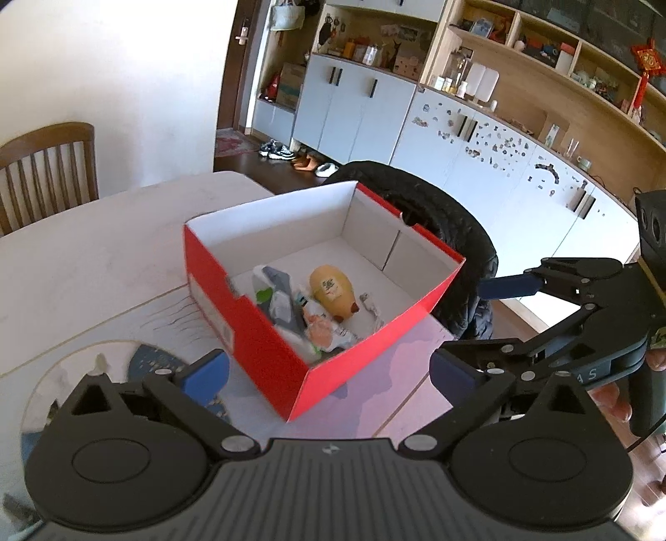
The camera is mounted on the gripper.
Which is nearer to the camera, would you say: the spot at x=417, y=411 or the spot at x=371, y=182? Tell me briefly.
Should be the spot at x=417, y=411.

Need depth of the spot at x=570, y=165 from the camera. (in feet) Tell me briefly.
Approximately 4.1 ft.

Along the viewing direction, how far away is the spot at x=267, y=14? (in feet) Tell me briefly.
6.9 ft.

Which is nearer in depth, the spot at x=310, y=382 or the spot at x=563, y=194? Tell me briefly.
The spot at x=310, y=382 is closer.

From where this photo was taken, how far away is the spot at x=258, y=141? (in feet) Tell me briefly.
It's 9.3 ft away.

The spot at x=371, y=182 is how far from the spot at x=267, y=14? (in feet) Tell me briefly.
8.7 ft

